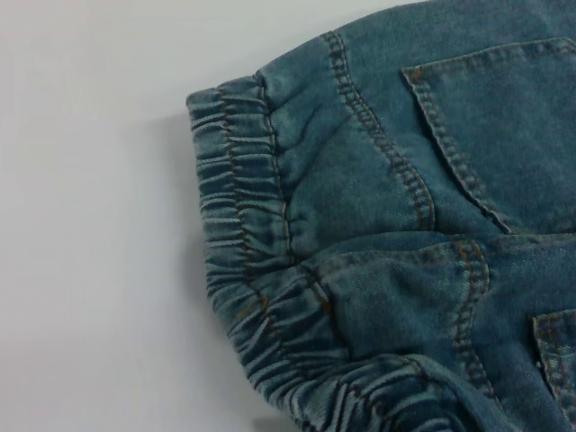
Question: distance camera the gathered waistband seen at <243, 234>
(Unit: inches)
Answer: 10.8 in

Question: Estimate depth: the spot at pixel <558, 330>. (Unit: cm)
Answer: 25.3 cm

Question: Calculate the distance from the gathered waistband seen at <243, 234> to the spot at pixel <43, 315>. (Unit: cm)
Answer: 10.0 cm

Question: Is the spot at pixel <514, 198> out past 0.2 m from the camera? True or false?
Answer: true

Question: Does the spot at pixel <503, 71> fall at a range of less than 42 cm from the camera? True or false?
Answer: true

